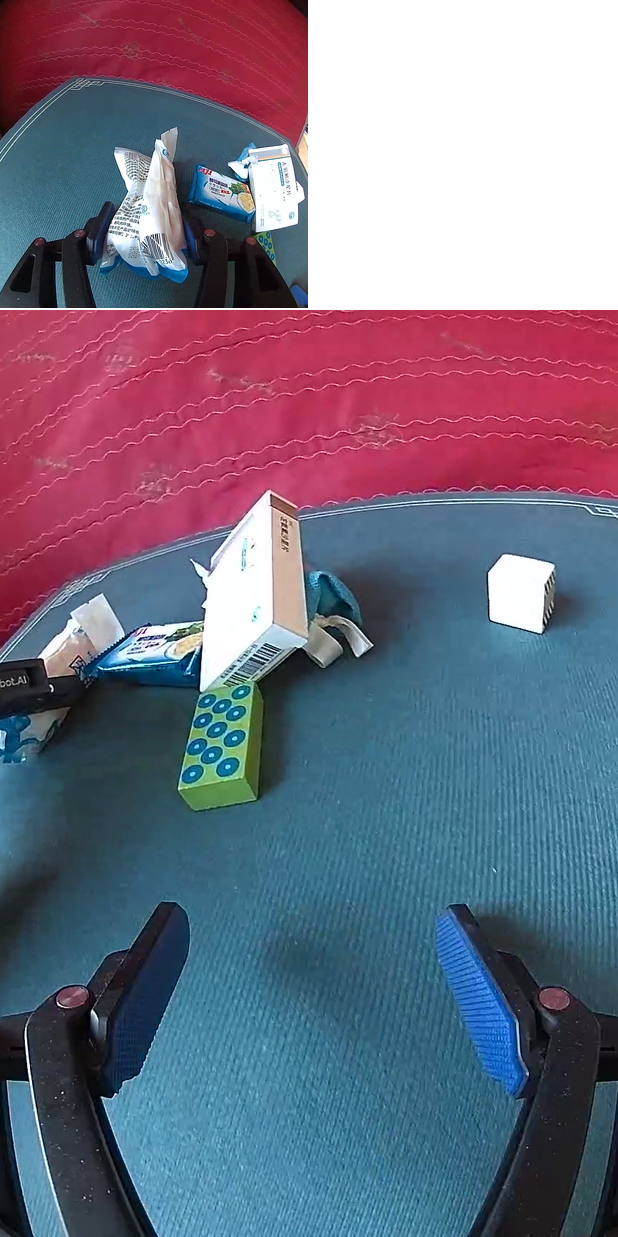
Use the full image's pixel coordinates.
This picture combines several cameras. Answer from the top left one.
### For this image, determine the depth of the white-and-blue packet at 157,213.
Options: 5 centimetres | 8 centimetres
8 centimetres

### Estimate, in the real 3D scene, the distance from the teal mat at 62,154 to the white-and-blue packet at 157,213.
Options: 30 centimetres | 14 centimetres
14 centimetres

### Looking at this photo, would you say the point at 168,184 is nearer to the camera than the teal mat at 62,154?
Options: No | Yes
Yes

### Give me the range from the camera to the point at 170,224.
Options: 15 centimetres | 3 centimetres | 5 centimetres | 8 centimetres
8 centimetres

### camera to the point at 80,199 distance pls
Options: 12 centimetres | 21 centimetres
12 centimetres

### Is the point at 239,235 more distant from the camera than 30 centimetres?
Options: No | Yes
No

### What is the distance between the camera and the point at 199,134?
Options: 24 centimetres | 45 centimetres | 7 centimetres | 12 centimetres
24 centimetres

